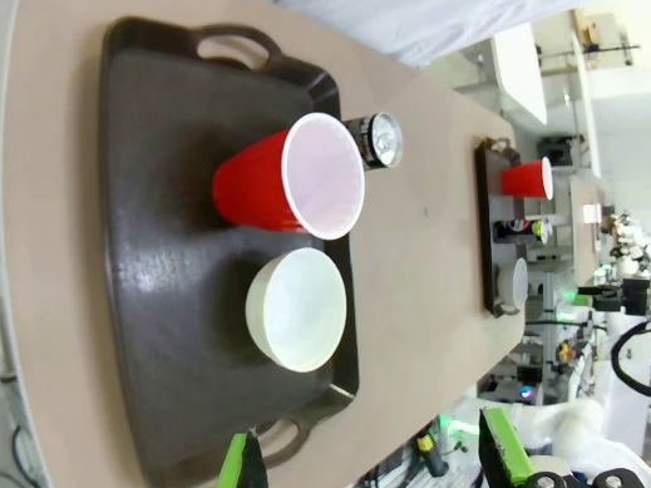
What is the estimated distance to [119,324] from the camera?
33.7 cm

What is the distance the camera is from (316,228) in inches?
14.40

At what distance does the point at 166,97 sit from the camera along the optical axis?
0.38m

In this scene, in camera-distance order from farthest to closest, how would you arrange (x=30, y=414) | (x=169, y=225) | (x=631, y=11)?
(x=631, y=11)
(x=169, y=225)
(x=30, y=414)

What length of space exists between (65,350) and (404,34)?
618mm

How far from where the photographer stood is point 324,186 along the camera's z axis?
0.39 meters

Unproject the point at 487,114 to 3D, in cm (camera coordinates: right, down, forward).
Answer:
(38.7, -31.5, 102.2)

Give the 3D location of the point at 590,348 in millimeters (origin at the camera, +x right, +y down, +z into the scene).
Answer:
(1743, 676, 2597)

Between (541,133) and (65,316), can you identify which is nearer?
(65,316)

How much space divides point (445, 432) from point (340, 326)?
0.70 metres

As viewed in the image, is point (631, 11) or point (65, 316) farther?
point (631, 11)

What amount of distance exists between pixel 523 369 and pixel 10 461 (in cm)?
252.9

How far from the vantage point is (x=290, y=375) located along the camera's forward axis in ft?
1.58

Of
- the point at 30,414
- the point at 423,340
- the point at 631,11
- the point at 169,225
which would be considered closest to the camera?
the point at 30,414

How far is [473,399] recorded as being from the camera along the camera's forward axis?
1.13 metres

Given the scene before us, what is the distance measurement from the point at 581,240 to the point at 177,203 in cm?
251.8

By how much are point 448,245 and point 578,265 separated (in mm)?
1953

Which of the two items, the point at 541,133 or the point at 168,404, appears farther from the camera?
the point at 541,133

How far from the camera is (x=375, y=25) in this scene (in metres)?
0.63

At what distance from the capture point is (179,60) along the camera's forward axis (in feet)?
1.27

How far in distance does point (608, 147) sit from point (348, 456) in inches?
218.47

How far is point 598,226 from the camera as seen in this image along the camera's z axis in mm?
2674

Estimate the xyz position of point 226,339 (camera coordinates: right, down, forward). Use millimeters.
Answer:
(-96, 91, 424)
